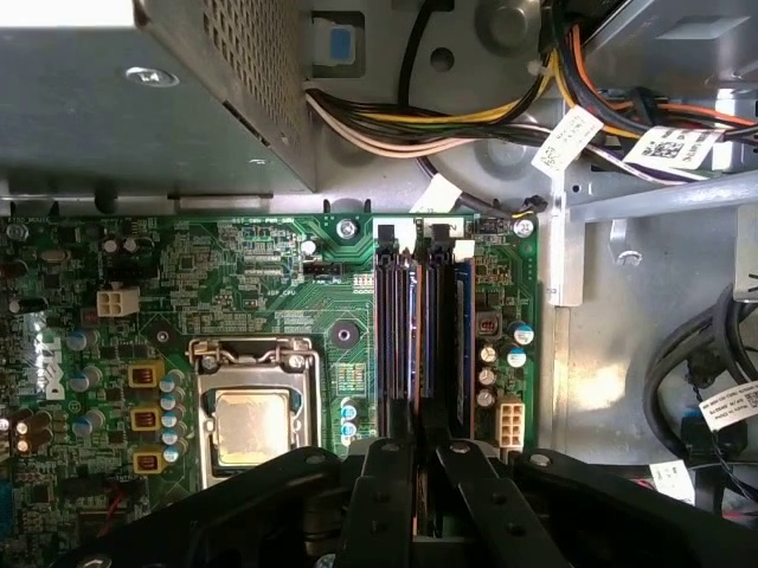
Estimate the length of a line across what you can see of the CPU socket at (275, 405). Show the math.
Actual span ≈ 5.0 cm
Opposite edges: (198, 414), (320, 401)
Span in pixels = √((320 - 198)² + (414 - 401)²) = 123 px
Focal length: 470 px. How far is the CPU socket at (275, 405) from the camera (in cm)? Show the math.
Depth = focal length · actual span / span in pixels = 470 · 5.0 / 123 = 19.1 cm
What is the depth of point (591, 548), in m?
0.094
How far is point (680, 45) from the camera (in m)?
0.141
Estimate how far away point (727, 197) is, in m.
0.107
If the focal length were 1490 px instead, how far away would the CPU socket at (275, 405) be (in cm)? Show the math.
Depth = focal length · actual span / span in pixels = 1490 · 5.0 / 123 = 60.6 cm
